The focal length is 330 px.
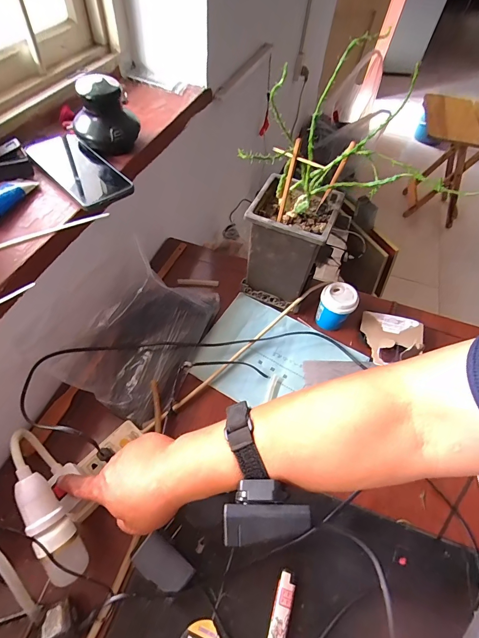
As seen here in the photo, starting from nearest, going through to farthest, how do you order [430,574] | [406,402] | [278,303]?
[406,402], [430,574], [278,303]

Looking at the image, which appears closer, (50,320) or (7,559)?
(7,559)

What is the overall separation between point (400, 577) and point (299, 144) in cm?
55.1

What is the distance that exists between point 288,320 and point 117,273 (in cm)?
30.1

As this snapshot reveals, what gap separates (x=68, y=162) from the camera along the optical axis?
635 mm

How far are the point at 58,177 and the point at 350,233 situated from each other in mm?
920

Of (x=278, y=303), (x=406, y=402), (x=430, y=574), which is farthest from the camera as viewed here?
(x=278, y=303)

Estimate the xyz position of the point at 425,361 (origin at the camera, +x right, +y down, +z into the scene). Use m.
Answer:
(0.142, 0.033, 0.252)

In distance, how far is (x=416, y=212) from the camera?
71.21 inches

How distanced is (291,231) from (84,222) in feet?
0.894

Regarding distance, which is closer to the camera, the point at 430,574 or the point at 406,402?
the point at 406,402

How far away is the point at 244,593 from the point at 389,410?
0.302 meters

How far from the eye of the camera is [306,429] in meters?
0.260

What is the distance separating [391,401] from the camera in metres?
0.238

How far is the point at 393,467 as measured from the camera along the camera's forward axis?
24.5 cm

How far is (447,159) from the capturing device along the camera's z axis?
145.8cm

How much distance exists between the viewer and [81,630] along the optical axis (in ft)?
1.054

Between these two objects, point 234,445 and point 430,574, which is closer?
point 234,445

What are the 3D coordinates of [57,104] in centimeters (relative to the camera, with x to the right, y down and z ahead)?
(-29.4, -34.7, 53.0)

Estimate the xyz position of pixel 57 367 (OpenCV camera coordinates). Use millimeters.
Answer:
(-248, 67, 433)

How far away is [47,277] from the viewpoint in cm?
46.5

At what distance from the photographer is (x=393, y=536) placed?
0.431 meters

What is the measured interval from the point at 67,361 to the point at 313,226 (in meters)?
0.406
